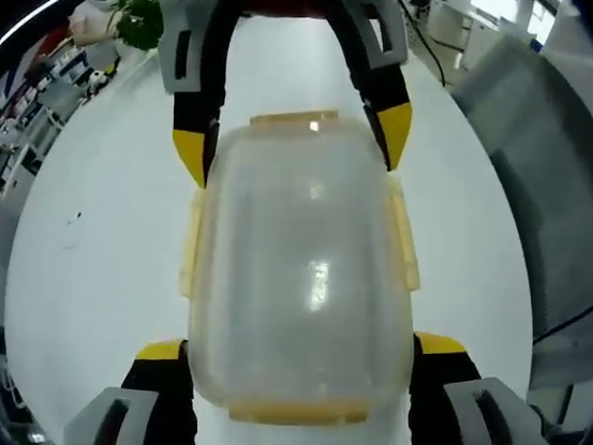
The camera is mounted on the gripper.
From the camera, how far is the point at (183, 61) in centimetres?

About 8.0 centimetres.

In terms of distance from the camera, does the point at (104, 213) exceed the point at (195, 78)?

yep

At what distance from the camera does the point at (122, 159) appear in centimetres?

Maybe 26.6 centimetres.

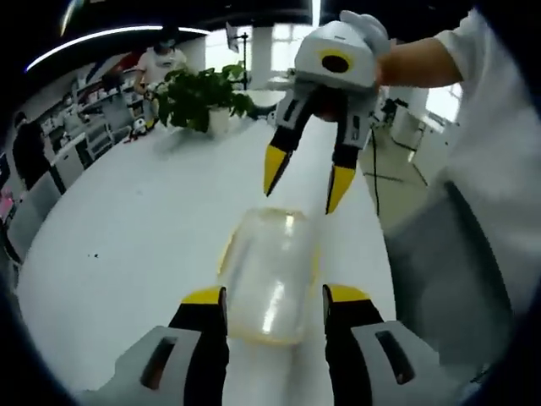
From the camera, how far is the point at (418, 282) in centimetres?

About 21.4 centimetres.

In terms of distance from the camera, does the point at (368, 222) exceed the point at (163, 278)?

yep

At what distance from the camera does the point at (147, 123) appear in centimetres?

Maybe 70.1 centimetres.

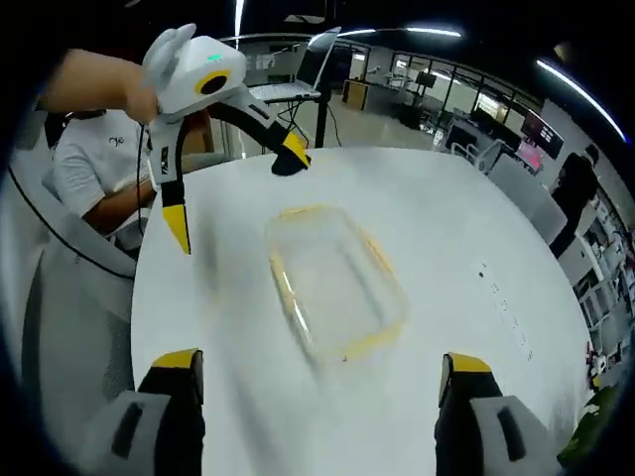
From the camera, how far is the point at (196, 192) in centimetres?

About 39.0 centimetres.

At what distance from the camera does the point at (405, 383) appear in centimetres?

Maybe 19.8 centimetres.

